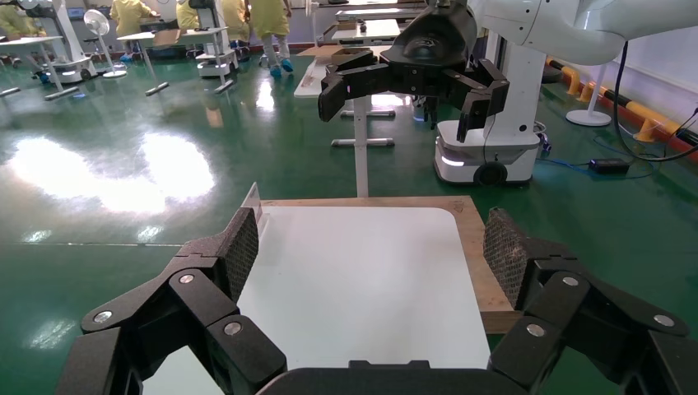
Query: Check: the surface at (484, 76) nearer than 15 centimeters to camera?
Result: no
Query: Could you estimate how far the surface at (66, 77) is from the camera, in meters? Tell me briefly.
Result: Looking through the camera, the surface at (66, 77) is about 4.367 meters away.
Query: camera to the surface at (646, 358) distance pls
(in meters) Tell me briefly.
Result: The camera sees the surface at (646, 358) at a depth of 0.088 meters.
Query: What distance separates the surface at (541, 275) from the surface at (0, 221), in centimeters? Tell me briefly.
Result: The surface at (541, 275) and the surface at (0, 221) are 269.8 centimeters apart.
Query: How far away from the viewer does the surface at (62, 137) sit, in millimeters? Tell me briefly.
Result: Seen from the camera, the surface at (62, 137) lies at a depth of 2896 millimeters.
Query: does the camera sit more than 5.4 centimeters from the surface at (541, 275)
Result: yes
